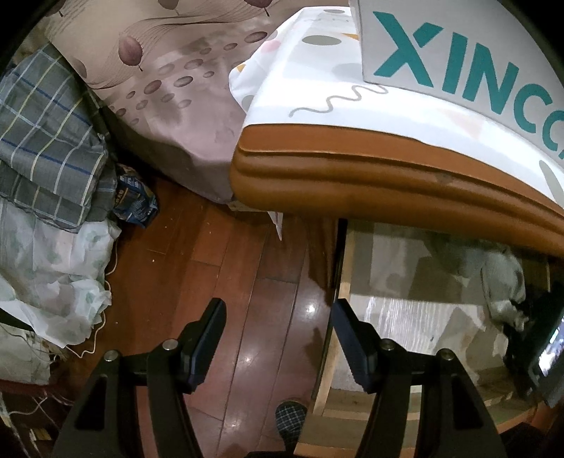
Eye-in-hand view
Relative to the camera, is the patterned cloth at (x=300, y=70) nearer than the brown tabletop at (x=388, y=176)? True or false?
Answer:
False
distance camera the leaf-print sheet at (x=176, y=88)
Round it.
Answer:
33 cm
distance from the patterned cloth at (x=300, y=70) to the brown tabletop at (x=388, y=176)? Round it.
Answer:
8 cm
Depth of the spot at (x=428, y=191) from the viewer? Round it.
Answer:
6 cm
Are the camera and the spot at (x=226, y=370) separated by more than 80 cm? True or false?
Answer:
False
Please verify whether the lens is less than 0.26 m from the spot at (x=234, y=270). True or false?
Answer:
False
